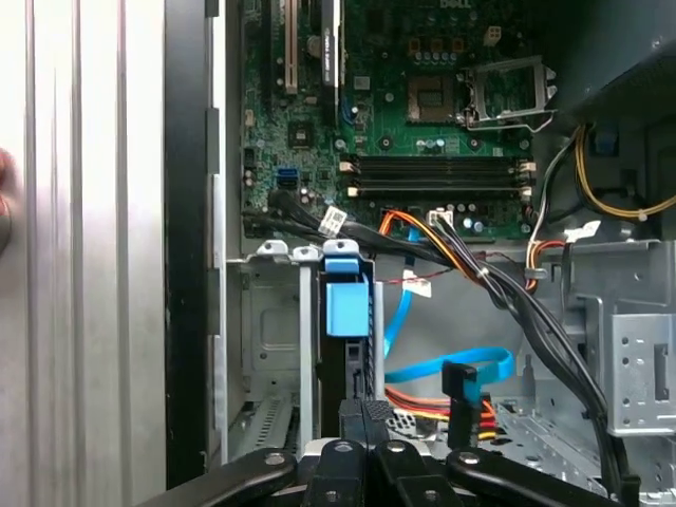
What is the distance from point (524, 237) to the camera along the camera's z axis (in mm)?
354

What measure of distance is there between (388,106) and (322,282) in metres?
0.205

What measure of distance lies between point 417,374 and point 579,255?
14.3 cm

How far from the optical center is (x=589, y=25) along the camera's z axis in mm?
285

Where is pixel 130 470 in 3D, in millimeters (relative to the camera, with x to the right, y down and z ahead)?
(-179, 186, 363)

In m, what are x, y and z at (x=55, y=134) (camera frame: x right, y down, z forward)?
(-0.248, -0.109, 0.367)

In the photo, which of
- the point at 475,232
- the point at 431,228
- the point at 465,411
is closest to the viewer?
the point at 465,411

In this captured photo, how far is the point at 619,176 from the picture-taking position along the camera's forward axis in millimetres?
365

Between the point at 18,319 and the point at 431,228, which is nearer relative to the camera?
the point at 431,228

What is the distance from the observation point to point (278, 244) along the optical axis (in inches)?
8.20

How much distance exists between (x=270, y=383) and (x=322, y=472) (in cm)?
27.4

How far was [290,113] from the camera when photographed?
13.83 inches

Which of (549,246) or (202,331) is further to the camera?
(549,246)

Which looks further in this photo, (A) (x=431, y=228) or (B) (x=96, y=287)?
(B) (x=96, y=287)

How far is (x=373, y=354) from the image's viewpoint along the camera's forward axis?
0.221m

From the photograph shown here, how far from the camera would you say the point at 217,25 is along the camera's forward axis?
0.653 ft

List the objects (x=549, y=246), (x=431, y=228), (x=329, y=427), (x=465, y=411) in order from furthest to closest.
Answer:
(x=549, y=246) > (x=431, y=228) > (x=329, y=427) > (x=465, y=411)

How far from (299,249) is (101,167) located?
0.256 m

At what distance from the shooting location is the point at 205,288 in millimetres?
193

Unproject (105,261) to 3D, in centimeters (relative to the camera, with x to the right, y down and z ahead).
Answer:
(-20.2, 0.3, 36.5)

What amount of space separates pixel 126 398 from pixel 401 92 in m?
0.355

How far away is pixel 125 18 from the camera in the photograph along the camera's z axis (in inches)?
14.59

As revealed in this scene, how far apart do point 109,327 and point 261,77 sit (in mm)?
252
